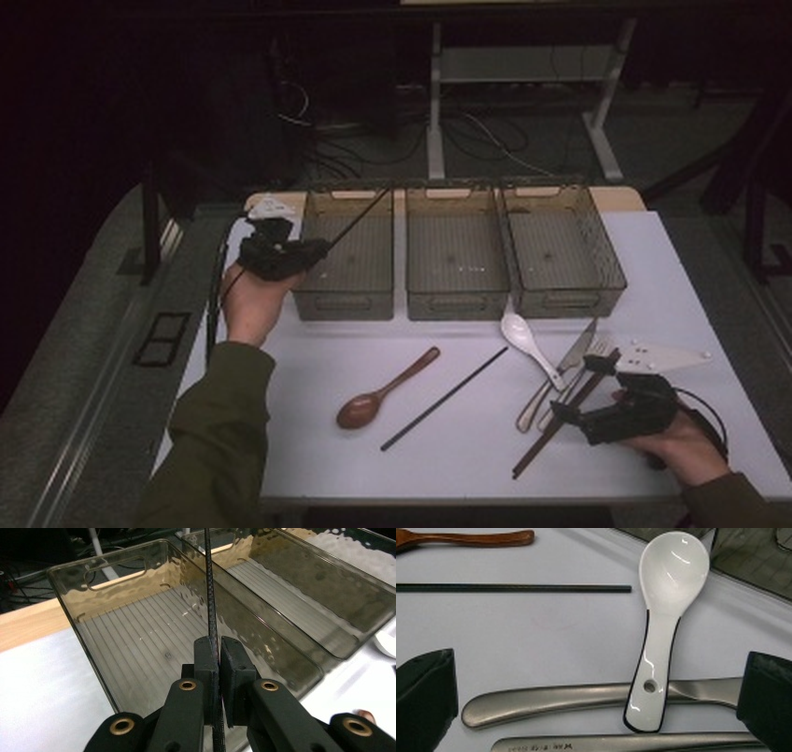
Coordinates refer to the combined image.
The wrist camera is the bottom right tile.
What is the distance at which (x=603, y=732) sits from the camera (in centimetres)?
13.7

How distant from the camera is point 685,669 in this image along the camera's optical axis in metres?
0.158

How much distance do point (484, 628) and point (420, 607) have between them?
0.202 feet

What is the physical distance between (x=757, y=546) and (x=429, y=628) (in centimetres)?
21.0

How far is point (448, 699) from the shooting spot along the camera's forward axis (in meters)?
0.074

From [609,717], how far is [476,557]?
18.1cm

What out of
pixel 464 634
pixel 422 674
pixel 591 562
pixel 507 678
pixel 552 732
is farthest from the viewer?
pixel 591 562

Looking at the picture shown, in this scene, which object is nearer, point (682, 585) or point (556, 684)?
point (556, 684)

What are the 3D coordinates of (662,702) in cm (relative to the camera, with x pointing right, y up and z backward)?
(3.0, -2.8, -13.6)

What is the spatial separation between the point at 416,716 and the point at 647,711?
0.097 meters

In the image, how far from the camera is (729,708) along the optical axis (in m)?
0.142

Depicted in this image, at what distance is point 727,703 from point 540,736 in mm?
87

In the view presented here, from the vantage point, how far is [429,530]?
11.03 inches

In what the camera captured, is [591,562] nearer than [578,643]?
No

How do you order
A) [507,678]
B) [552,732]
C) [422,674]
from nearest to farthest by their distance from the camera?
1. [422,674]
2. [552,732]
3. [507,678]

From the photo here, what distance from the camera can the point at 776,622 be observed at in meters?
0.175

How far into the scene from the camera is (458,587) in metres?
0.214

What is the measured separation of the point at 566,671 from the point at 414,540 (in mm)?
200

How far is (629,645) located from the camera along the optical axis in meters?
0.169

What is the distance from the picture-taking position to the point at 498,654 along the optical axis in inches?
6.73

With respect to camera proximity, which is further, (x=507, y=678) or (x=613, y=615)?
(x=613, y=615)

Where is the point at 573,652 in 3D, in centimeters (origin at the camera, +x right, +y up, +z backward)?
(-1.2, -0.7, -16.8)

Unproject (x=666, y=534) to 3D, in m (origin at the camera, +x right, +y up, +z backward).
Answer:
(0.047, 0.069, -0.197)
